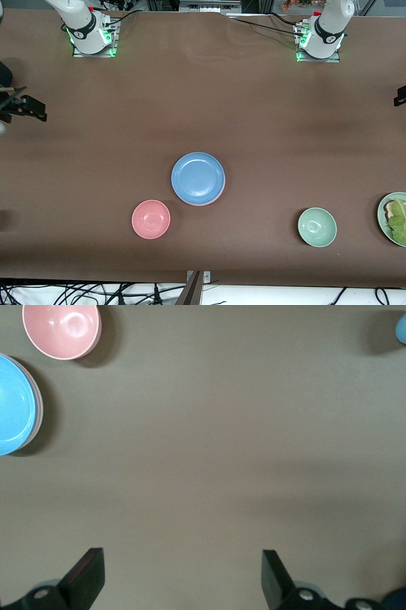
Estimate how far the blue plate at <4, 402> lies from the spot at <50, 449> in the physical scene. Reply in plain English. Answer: A string stretched from the spot at <50, 449> to the blue plate at <4, 402> would measure 12.7 cm.
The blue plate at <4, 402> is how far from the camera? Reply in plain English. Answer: The distance between the lens and the blue plate at <4, 402> is 53.8 cm.
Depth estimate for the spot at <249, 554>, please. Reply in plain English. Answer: The camera sees the spot at <249, 554> at a depth of 58.8 cm.
